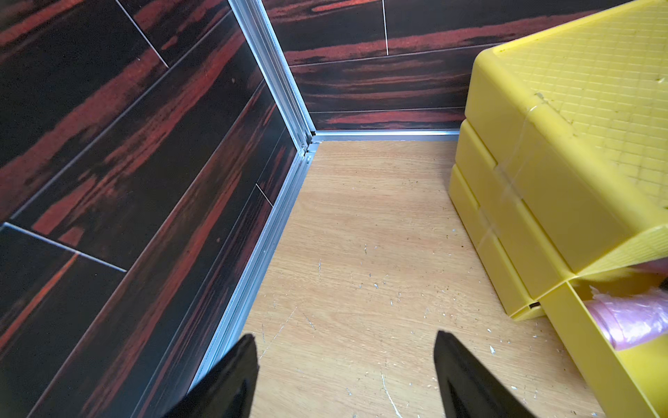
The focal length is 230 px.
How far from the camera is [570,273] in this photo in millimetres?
185

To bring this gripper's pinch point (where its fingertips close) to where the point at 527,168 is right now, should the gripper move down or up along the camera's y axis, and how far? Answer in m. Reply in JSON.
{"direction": "up", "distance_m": 0.086}

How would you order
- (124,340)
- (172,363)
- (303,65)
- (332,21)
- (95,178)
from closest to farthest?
(95,178)
(124,340)
(172,363)
(332,21)
(303,65)

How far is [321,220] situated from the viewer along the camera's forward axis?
45.5 cm

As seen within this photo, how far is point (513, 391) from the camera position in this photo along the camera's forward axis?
269 mm

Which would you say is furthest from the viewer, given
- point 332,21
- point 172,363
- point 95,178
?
point 332,21

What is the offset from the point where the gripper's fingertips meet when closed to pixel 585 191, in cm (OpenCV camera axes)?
(16.3, -6.4, 6.1)

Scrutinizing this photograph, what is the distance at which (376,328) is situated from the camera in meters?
0.336

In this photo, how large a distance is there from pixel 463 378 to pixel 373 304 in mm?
291

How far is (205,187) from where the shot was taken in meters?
0.378

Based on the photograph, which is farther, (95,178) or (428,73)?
(428,73)

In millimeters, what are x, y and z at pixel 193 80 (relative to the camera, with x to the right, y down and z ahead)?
(-218, -179, 341)

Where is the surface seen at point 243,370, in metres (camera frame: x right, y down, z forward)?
(-0.034, 0.051, 0.080)

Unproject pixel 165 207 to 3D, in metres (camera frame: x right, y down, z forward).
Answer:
(-0.246, -0.005, 0.324)

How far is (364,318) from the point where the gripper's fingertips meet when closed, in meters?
0.272

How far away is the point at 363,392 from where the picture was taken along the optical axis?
0.988ft

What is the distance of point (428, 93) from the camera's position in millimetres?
446

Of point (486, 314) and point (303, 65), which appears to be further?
point (303, 65)

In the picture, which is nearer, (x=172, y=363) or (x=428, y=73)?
(x=172, y=363)

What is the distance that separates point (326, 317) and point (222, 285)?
0.213 meters

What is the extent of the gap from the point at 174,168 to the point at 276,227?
20.7cm

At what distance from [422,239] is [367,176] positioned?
0.168 m

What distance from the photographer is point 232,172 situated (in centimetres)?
42.5

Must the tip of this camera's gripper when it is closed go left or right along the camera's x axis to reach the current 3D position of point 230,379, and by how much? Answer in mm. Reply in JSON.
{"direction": "left", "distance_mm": 38}

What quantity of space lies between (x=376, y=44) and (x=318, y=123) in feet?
0.739

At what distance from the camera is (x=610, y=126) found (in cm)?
16.3

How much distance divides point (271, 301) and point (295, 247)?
0.094 m
